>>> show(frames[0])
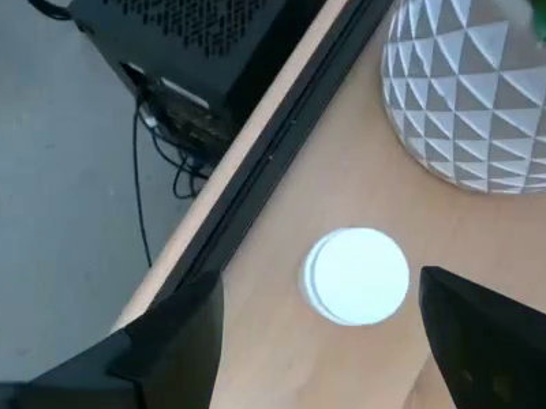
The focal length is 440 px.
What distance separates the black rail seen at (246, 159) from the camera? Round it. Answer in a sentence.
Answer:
That's 22 centimetres.
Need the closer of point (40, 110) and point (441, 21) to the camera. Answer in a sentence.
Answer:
That would be point (441, 21).
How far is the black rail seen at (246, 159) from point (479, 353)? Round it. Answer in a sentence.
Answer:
I'd say 16 centimetres.
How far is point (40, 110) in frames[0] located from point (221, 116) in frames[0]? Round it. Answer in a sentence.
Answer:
My estimate is 74 centimetres.
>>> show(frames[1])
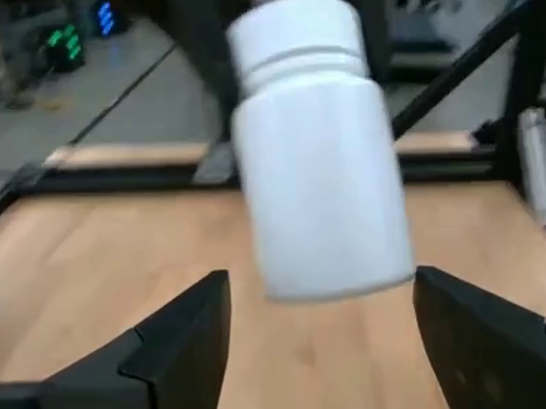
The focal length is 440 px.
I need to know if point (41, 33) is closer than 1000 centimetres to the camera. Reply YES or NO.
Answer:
YES
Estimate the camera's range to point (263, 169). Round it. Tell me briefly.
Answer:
About 10 centimetres from the camera.
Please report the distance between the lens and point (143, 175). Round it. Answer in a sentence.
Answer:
It's about 69 centimetres away.
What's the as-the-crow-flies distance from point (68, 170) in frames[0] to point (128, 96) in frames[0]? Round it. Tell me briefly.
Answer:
approx 24 centimetres
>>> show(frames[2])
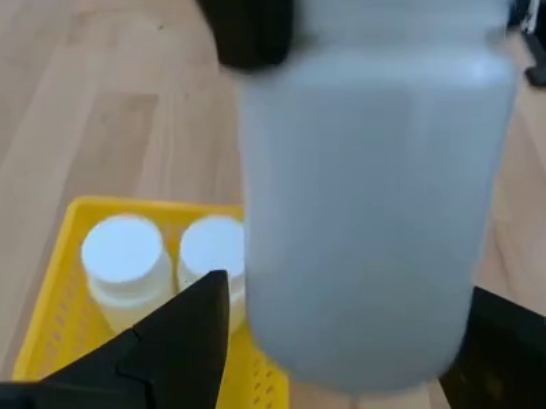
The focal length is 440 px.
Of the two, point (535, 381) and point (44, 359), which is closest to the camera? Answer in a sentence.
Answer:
I'd say point (535, 381).
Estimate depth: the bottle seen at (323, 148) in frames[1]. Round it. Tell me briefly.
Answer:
10 centimetres, roughly.
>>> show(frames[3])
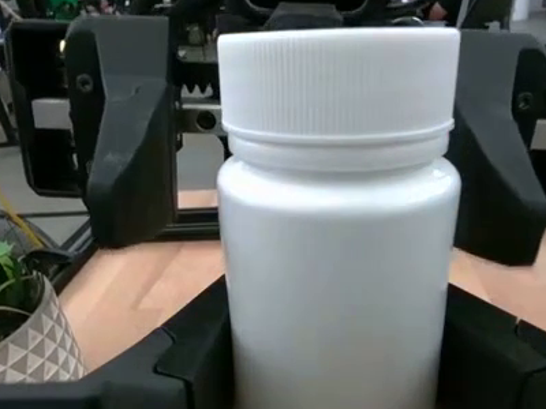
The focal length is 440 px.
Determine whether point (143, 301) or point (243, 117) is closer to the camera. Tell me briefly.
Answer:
Should be point (243, 117).
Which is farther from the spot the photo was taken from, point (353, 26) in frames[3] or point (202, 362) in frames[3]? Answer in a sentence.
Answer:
My answer is point (353, 26) in frames[3].
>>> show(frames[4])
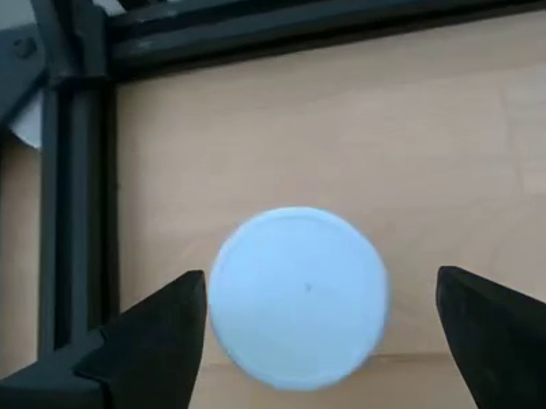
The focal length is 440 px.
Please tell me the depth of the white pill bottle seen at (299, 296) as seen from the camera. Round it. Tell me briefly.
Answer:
Maybe 9 centimetres.
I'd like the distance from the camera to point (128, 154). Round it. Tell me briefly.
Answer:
About 18 centimetres.
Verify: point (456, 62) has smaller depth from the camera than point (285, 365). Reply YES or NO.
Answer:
NO
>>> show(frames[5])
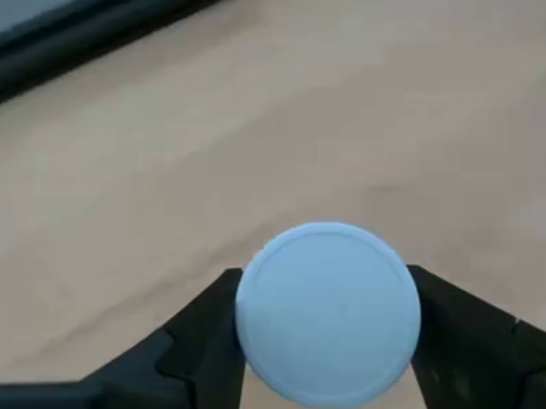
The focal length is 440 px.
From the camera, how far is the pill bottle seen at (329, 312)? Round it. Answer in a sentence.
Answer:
The pill bottle seen at (329, 312) sits about 9 centimetres away.
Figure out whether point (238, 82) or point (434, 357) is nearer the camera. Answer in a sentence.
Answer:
The nearer one is point (434, 357).
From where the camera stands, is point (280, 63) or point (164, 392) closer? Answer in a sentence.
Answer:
Point (164, 392) is closer.
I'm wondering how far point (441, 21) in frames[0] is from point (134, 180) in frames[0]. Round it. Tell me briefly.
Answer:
Roughly 100 centimetres in a straight line.
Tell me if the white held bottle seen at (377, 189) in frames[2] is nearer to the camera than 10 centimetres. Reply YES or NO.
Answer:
YES
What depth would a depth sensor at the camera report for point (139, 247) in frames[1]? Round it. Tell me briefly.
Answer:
Approximately 55 centimetres.
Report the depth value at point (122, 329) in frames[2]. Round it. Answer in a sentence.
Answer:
Point (122, 329) in frames[2] sits about 23 centimetres away.
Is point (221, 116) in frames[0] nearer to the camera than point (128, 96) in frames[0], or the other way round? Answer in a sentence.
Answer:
I'd say point (221, 116) in frames[0].
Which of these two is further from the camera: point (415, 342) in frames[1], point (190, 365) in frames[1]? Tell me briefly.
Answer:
Farther: point (415, 342) in frames[1]
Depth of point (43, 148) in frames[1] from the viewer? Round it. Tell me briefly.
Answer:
About 303 centimetres.
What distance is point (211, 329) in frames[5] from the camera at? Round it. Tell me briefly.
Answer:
About 7 centimetres.
